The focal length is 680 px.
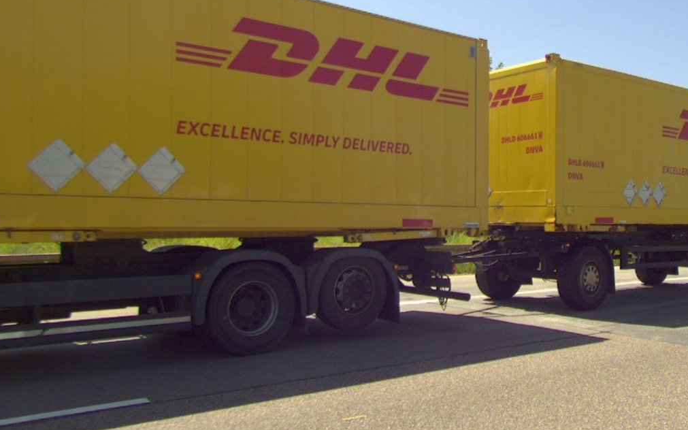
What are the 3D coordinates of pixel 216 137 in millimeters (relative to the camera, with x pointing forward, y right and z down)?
(7404, -1315, -790)

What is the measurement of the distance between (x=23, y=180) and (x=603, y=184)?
27.5ft

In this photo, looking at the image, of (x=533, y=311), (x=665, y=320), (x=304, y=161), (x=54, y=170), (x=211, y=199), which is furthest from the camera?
(x=533, y=311)

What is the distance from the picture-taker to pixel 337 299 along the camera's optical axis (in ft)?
27.1

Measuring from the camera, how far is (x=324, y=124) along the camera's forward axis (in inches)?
319

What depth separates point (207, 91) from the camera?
290 inches

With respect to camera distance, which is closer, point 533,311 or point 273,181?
point 273,181

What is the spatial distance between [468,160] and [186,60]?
397 centimetres

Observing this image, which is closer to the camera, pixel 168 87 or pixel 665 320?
pixel 168 87

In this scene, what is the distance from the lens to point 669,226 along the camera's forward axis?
43.8 feet

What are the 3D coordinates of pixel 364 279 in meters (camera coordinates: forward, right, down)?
(8.50, 0.27, 0.77)

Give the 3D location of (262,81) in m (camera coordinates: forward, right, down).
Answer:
(7.67, -0.88, -1.41)

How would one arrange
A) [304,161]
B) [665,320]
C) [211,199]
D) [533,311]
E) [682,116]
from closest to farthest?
[211,199] < [304,161] < [665,320] < [533,311] < [682,116]

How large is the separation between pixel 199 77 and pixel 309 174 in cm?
157

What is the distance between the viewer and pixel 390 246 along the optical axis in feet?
34.1

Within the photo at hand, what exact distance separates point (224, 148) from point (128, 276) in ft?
5.36

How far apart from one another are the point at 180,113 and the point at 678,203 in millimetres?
9315

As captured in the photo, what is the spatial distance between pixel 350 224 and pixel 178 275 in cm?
201

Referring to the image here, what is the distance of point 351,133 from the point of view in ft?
27.2

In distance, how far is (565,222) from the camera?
10.4m

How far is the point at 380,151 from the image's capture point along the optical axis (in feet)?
28.0

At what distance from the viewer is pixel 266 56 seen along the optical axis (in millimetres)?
7708

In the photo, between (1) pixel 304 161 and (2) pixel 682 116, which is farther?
(2) pixel 682 116
